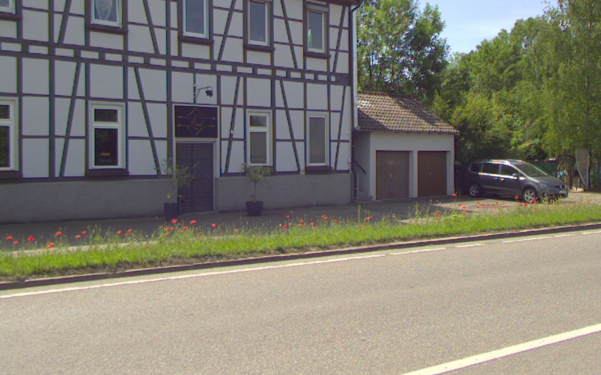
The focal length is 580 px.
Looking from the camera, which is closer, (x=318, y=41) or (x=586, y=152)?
(x=318, y=41)

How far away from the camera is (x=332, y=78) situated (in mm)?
23696

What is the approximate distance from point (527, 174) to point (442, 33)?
11380mm

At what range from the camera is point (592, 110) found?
32138mm

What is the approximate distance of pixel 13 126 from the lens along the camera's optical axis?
1604 centimetres

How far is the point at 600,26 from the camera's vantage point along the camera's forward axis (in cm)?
3071

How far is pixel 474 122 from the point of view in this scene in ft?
95.5

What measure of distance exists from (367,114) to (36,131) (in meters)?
14.2

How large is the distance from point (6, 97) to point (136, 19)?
15.4ft

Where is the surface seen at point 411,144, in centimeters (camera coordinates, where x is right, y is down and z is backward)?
(512, -194, -2701)

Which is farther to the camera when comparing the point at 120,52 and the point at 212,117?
the point at 212,117

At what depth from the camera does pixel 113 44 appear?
17.7 m

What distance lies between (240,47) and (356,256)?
1426cm

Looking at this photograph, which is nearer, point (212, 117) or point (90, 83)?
point (90, 83)

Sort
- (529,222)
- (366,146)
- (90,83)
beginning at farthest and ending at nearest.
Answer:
(366,146), (90,83), (529,222)

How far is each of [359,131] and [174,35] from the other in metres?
9.70

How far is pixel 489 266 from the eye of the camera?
25.1 feet

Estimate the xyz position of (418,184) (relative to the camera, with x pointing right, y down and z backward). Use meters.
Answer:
(5.59, -0.15, -27.87)

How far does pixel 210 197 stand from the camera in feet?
66.8

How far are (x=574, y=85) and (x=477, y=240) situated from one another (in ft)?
82.9

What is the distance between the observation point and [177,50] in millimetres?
19136

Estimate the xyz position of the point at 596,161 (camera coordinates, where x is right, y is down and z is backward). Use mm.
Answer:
(16841, -1452, -33863)

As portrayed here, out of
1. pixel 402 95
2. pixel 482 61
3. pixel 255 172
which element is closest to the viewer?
pixel 255 172
